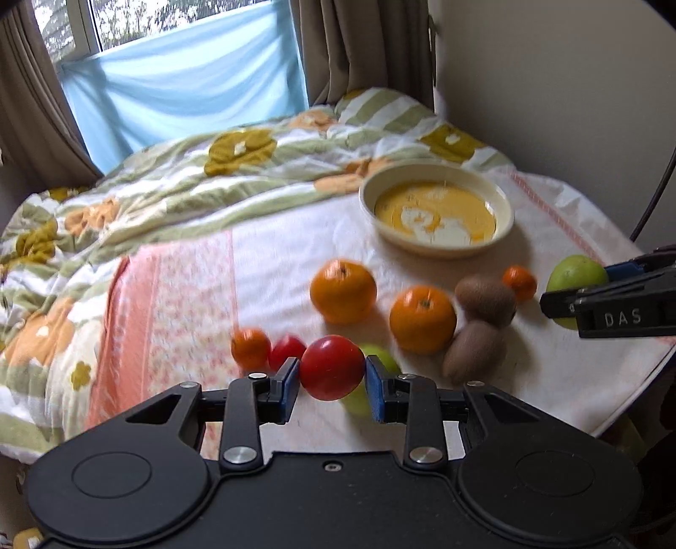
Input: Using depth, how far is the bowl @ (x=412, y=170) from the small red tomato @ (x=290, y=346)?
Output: Looks like 318 millimeters.
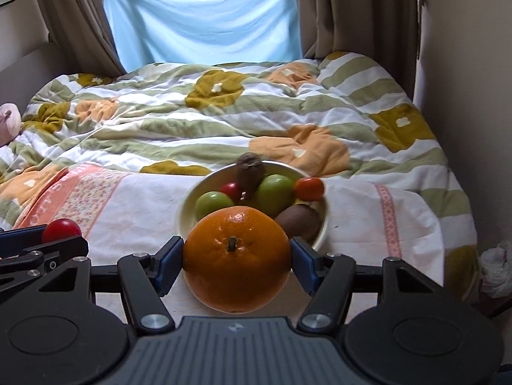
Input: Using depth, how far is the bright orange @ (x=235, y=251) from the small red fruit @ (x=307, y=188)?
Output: Looks like 233 millimeters.
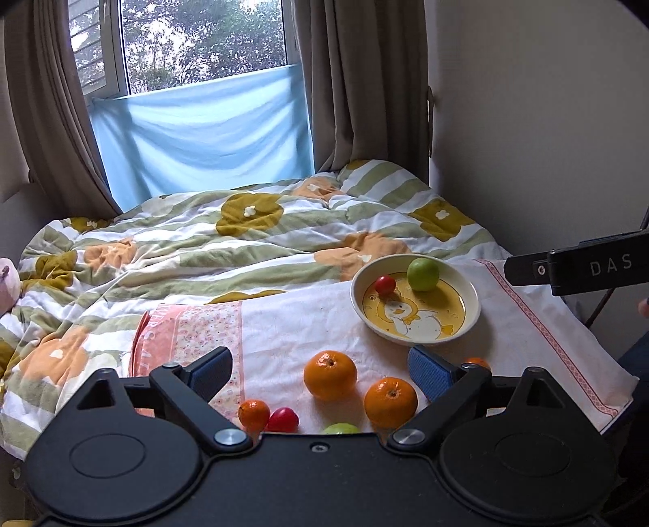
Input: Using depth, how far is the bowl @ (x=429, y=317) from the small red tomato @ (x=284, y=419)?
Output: Looks like 252 millimeters.
